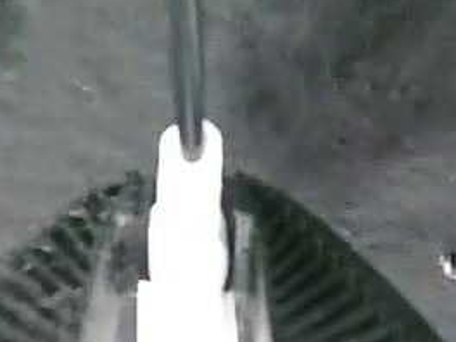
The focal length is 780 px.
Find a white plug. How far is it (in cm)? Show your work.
Location: (187, 329)
Edge pixels: (149, 256), (228, 256)
Size in the image = 228 - 149 = 79 px
True size ~ 1.3 cm
Distance from the camera = focal length * true size / size in the image = 780 * 1.3 / 79 = 12.8 cm
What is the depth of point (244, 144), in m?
0.15
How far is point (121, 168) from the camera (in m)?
0.16
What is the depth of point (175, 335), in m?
0.13
